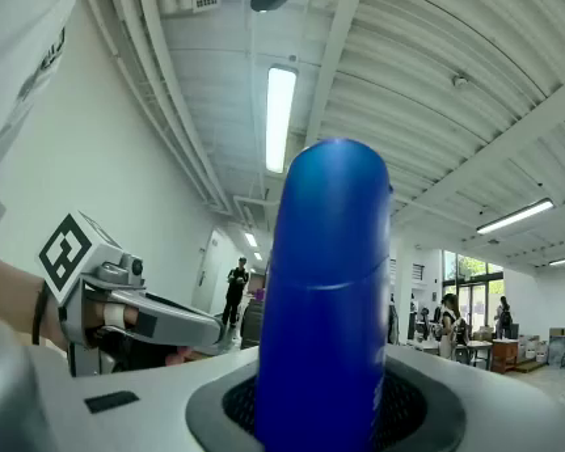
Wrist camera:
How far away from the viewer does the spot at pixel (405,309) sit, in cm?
About 257.3 centimetres.
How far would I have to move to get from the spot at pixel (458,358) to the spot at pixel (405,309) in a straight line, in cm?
About 111.1 centimetres.
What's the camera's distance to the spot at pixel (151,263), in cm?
About 236.2 centimetres.
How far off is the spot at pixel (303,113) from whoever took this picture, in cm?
About 174.8 centimetres.
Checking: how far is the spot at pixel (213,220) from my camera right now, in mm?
About 4034 millimetres.
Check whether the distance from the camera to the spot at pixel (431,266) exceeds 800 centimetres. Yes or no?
No.
